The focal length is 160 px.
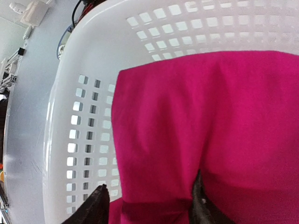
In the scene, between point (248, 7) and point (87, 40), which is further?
point (87, 40)

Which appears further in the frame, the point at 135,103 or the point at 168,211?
the point at 135,103

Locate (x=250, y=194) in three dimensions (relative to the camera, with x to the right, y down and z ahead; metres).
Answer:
(0.062, 0.049, 0.073)

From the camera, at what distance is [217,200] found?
3.18 inches

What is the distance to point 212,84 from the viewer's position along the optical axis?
0.091 metres

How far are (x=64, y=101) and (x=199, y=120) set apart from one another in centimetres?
9.4

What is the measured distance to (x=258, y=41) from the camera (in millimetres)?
81

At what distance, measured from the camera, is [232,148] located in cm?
8.4

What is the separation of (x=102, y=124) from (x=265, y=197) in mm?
133

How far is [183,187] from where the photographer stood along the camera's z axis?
85 millimetres

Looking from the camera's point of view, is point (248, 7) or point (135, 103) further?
point (135, 103)

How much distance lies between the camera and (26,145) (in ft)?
1.068

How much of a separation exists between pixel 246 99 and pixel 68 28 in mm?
372

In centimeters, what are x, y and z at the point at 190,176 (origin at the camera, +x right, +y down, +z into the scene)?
(2.5, 3.7, 8.6)

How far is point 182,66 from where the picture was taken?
98mm

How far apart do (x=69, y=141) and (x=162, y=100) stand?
0.075 meters

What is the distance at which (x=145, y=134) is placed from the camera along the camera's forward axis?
9.6 cm
